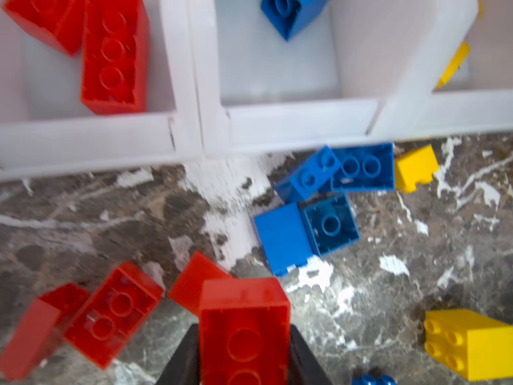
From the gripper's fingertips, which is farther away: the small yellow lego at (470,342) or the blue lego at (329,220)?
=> small yellow lego
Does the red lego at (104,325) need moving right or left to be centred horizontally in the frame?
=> right
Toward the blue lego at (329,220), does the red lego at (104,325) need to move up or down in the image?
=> up
